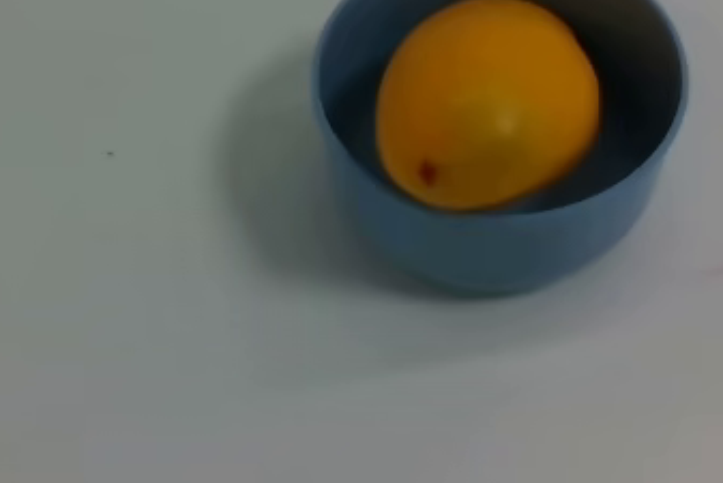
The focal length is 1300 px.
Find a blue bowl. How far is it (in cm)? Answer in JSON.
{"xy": [513, 250], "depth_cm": 39.4}
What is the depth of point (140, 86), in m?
0.501
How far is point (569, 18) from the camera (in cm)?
44.7
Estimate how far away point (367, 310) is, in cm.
42.6
